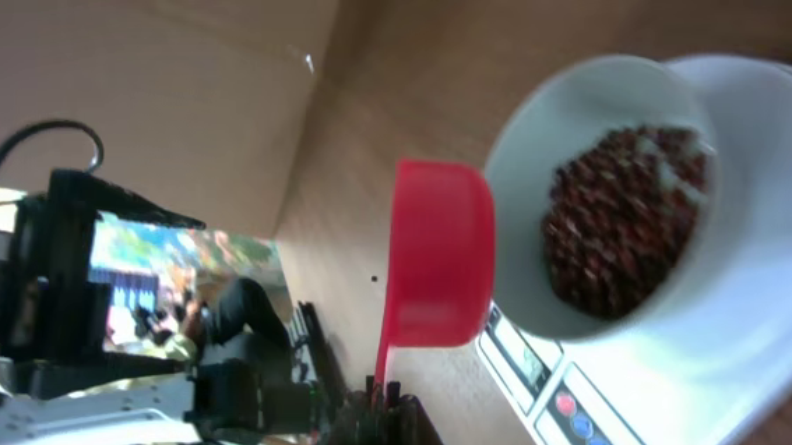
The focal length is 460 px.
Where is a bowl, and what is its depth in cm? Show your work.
Pixel: (616, 91)
Opposite edges: (594, 59), (613, 331)
Size in pixels = √((613 - 594)² + (331 - 59)²) = 273 px
Actual size ≈ 11.9 cm
Depth = focal length · actual size / size in pixels = 460 · 11.9 / 273 = 20.1 cm
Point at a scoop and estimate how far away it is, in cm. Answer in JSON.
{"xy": [433, 253], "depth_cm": 10.3}
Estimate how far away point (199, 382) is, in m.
0.51
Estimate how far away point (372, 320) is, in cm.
52.9
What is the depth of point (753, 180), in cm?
17.1
